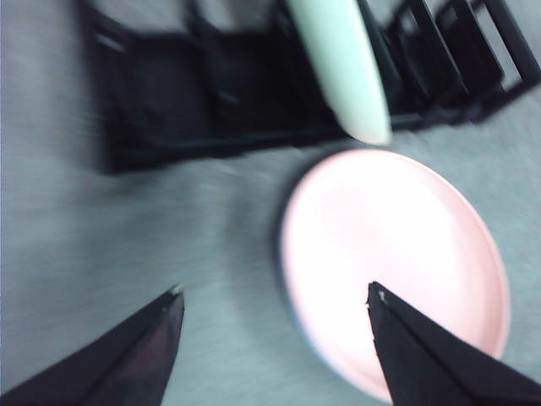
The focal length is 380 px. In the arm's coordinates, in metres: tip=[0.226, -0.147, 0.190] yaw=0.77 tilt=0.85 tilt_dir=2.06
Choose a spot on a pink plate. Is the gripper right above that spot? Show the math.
Pink plate: pixel (370, 215)
Spot straight below the gripper: (207, 345)
Offset right in the image: about 0.136 m
Offset up in the image: about 0.112 m
Image right, in the arm's axes = (cos(yaw), sin(yaw)) = (cos(0.77), sin(0.77)) = (0.718, 0.696)
Image up, in the arm's axes = (-sin(yaw), cos(yaw)) = (-0.696, 0.718)
Move = offset right * image right + offset up * image up = 0.136 * (0.718, 0.696) + 0.112 * (-0.696, 0.718) = (0.020, 0.175) m
New position = tip + move = (0.226, -0.147) + (0.020, 0.175) = (0.246, 0.028) m
Distance to move = sqrt(0.020^2 + 0.175^2) = 0.176 m
Lined up (within 0.02 m)? 0.176 >= 0.02, so no
